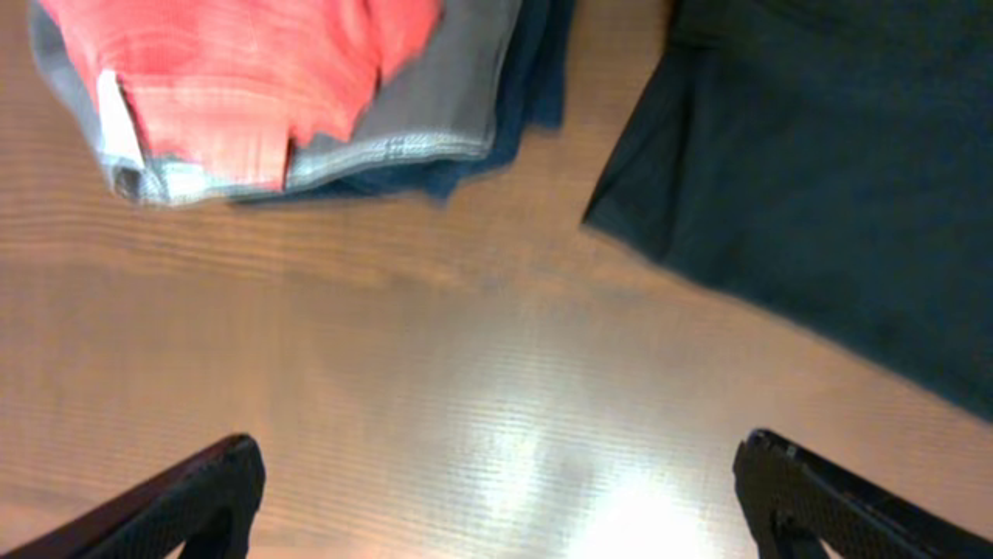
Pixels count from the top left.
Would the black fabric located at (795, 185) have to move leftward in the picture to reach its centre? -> Yes
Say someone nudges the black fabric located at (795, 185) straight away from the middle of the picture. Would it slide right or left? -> Right
